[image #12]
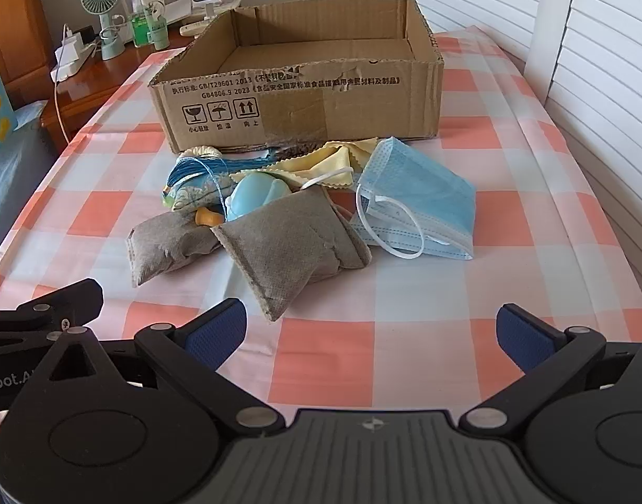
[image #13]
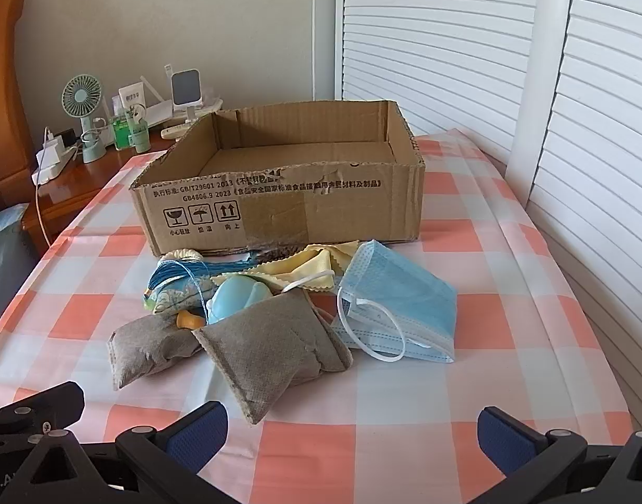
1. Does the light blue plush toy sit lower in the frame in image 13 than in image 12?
Yes.
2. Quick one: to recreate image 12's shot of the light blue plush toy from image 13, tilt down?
Yes.
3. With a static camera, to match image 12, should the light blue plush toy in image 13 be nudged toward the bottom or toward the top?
Toward the top.
